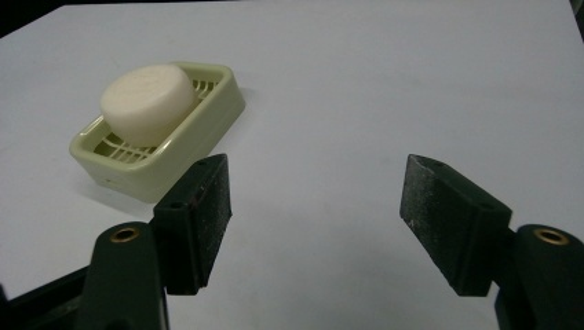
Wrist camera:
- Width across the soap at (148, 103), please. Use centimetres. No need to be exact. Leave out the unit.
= 6
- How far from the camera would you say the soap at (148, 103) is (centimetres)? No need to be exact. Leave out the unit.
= 20
